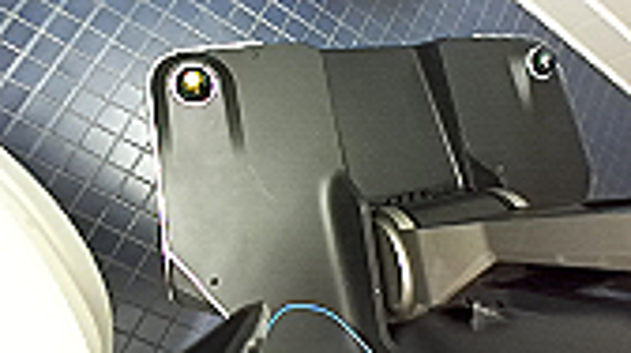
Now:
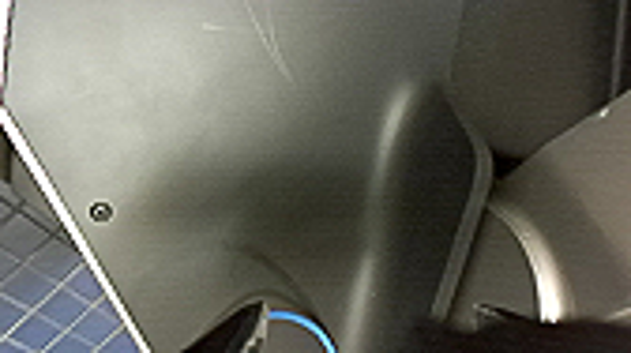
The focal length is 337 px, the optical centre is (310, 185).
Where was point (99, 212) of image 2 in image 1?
[214, 282]
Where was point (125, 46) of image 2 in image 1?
[207, 211]
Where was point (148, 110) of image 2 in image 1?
[221, 233]
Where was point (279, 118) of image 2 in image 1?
[275, 216]
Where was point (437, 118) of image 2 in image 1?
[342, 192]
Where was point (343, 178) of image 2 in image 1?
[312, 232]
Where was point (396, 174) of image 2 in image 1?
[335, 222]
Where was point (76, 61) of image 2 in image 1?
[191, 224]
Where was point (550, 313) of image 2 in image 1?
[401, 252]
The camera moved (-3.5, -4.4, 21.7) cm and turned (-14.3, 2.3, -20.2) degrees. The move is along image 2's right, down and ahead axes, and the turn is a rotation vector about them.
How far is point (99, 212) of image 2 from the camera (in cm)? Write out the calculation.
Match in image 1: (214, 282)
Lens distortion: small
With the camera's turn undone = (214, 282) rotated by (14.3, -2.3, 20.2) degrees = (189, 157)
Parallax in x = 189 - 99 = 90 px
Pixels from centre = 189 - 310 = -121 px
Depth = (focal length * move right - pixels from centre * move ahead) / parallax = (337 * (-3.5) - (-121) * 21.7) / 90 = (-1179.5 - (-2625.7)) / 90 = 1446.2 / 90 = 16.1 cm
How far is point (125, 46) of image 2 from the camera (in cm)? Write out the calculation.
Match in image 1: (207, 211)
Lens distortion: small
With the camera's turn undone = (207, 211) rotated by (14.3, -2.3, 20.2) degrees = (202, 86)
Parallax in x = 202 - 125 = 77 px
Pixels from centre = 202 - 310 = -108 px
Depth = (focal length * move right - pixels from centre * move ahead) / parallax = (337 * (-3.5) - (-108) * 21.7) / 77 = (-1179.5 - (-2343.6)) / 77 = 1164.1 / 77 = 15.1 cm
